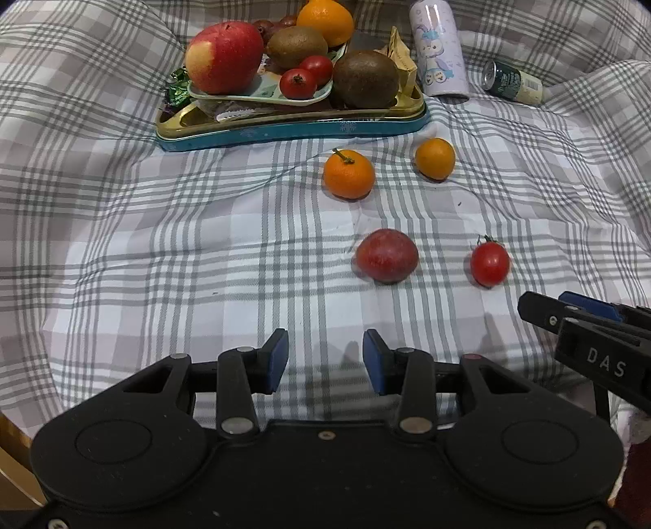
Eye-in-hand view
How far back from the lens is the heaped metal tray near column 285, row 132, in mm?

~287 millimeters

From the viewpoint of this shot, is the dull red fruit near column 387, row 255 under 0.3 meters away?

yes

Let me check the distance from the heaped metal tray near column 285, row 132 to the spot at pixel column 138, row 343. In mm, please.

~239 millimeters

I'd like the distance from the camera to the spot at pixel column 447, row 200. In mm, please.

~263 millimeters

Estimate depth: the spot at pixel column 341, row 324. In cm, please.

~21 centimeters

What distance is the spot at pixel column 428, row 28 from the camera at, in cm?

~30 centimeters

